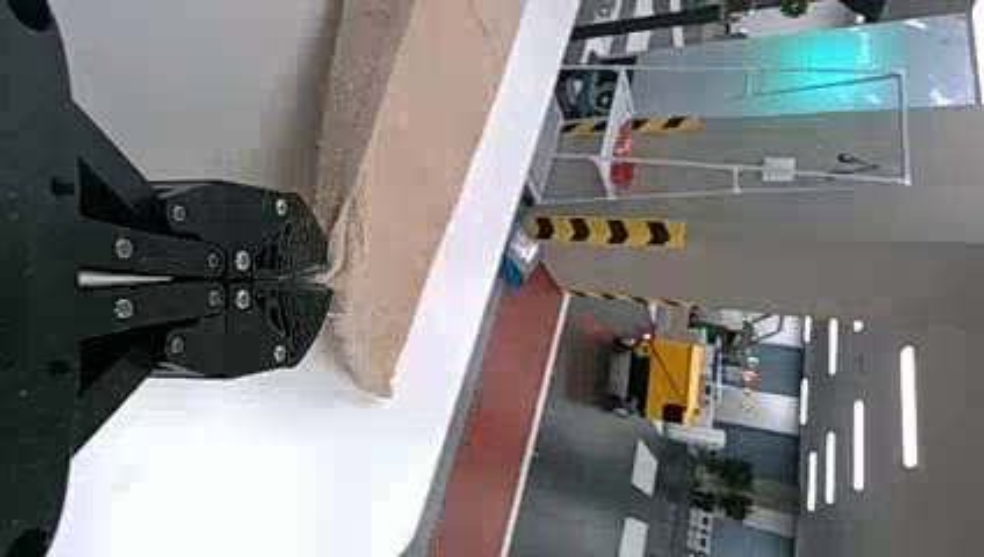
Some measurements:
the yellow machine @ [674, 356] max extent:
0.69 m
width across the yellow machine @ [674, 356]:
0.46 m
